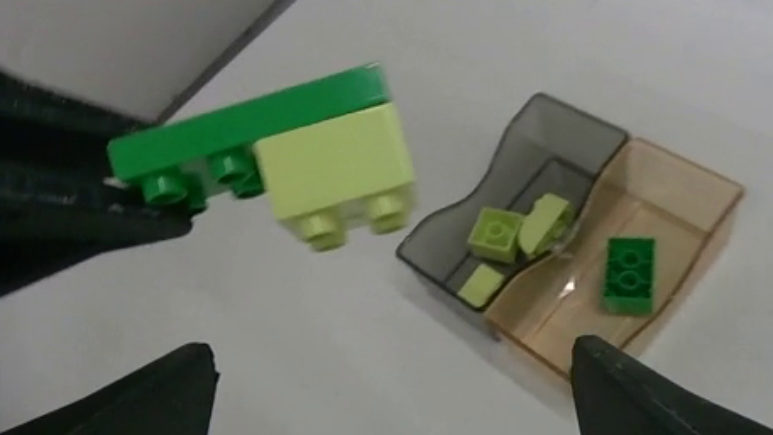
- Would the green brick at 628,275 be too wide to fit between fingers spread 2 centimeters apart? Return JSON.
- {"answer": true}
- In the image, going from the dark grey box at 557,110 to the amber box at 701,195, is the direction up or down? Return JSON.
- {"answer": "down"}
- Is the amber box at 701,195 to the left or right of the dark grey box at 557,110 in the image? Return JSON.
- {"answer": "right"}
